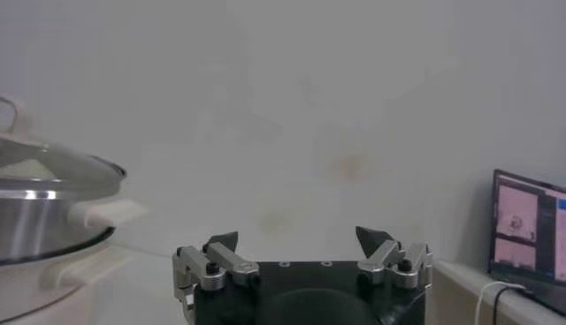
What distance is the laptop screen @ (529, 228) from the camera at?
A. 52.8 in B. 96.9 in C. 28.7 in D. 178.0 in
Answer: C. 28.7 in
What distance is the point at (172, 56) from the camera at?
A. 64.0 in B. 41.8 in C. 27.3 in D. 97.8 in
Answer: C. 27.3 in
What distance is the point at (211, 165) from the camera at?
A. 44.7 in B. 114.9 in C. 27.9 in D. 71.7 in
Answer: C. 27.9 in
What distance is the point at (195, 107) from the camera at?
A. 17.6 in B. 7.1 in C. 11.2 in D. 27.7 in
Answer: D. 27.7 in
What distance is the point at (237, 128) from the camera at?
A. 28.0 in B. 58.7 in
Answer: A. 28.0 in
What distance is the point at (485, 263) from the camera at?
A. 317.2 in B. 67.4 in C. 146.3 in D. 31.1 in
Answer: D. 31.1 in
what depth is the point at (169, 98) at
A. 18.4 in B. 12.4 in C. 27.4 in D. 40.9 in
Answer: C. 27.4 in
